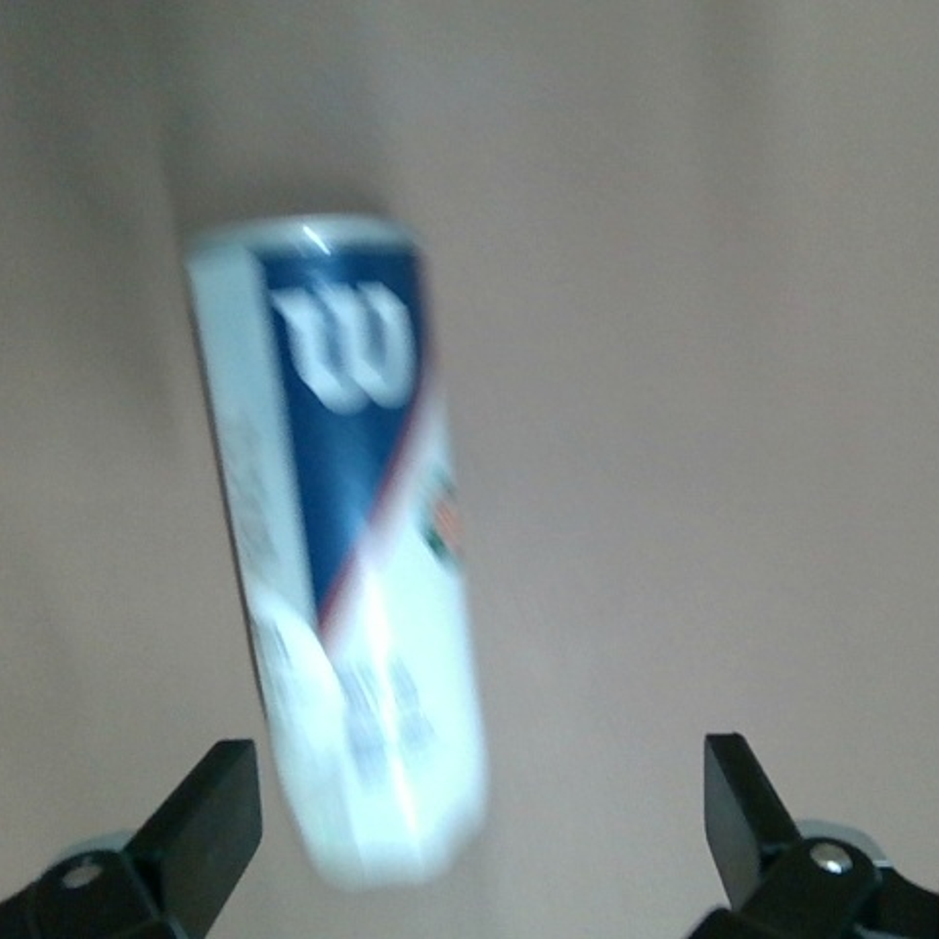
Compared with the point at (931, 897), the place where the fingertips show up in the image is higher.
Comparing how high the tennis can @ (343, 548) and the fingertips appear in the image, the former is higher.
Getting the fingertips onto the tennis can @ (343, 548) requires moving 49 millimetres to the left, 26 millimetres up and 82 millimetres forward.
